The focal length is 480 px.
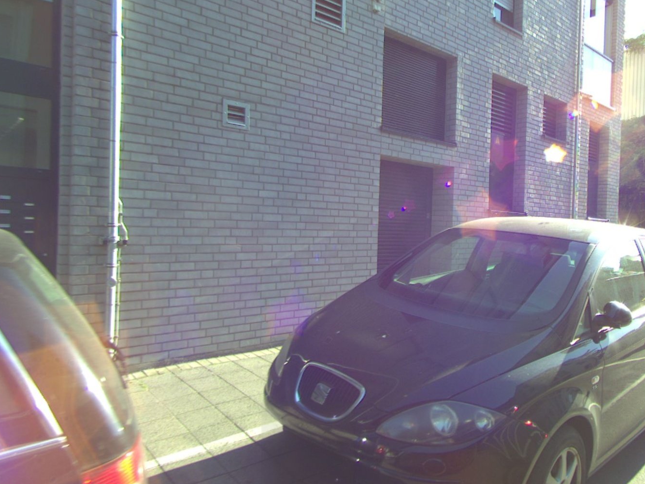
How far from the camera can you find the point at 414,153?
21.6 feet

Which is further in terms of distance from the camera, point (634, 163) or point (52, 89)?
point (634, 163)

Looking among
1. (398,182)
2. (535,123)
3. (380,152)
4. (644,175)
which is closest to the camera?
(380,152)

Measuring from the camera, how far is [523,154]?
8.54m

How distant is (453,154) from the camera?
7176 mm

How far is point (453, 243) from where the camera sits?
3551mm

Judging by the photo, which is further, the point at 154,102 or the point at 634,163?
the point at 634,163

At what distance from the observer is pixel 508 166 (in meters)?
8.51

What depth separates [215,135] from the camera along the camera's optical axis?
483 cm

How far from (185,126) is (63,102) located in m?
1.01

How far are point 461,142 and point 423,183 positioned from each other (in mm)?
825

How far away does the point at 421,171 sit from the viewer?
7433 millimetres

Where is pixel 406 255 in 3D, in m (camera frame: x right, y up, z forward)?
(0.63, -0.09, 3.55)

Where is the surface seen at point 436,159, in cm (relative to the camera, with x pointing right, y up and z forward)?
(167, 117, 691)

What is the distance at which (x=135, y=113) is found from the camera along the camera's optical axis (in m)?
4.37

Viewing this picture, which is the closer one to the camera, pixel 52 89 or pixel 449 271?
pixel 449 271

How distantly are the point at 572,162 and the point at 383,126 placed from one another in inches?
214

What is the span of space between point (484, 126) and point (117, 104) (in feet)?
18.4

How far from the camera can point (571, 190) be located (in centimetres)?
958

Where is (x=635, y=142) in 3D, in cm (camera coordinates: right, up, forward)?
(1259, 383, 1848)

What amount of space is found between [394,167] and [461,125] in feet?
4.24

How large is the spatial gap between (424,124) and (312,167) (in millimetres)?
2361

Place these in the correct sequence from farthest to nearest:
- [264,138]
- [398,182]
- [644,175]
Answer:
[644,175]
[398,182]
[264,138]
